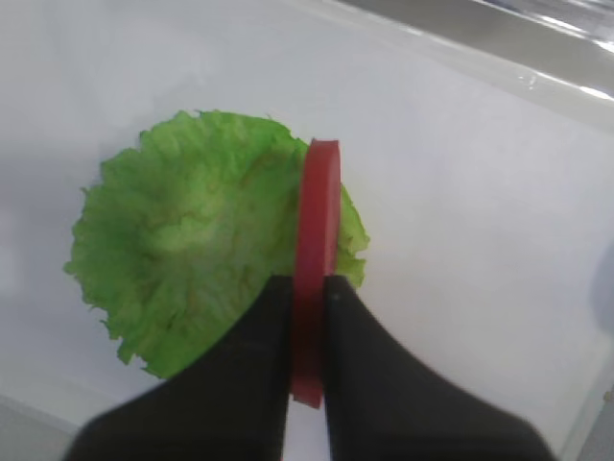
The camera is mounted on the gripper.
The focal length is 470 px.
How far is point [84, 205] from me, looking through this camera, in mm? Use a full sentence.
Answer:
Point [84, 205] is at a depth of 194mm.
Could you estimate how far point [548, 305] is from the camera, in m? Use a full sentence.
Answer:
Point [548, 305] lies at roughly 0.203m from the camera.
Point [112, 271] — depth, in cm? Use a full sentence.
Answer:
The distance from the camera to point [112, 271] is 19.4cm.
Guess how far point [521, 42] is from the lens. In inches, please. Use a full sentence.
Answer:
Looking through the camera, point [521, 42] is about 7.4in away.
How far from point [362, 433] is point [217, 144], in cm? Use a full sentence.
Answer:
Point [217, 144] and point [362, 433] are 14.9cm apart.
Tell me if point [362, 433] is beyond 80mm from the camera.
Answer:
no
